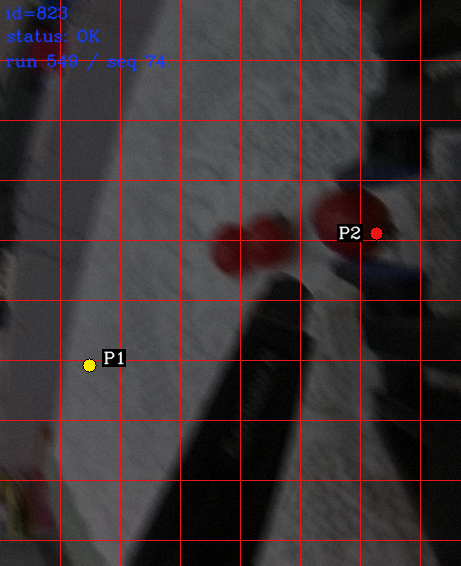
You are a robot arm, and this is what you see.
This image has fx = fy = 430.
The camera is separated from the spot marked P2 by thirteen centimetres.
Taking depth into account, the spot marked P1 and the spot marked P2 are forty-six centimetres apart.
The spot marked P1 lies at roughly fifty-two centimetres from the camera.
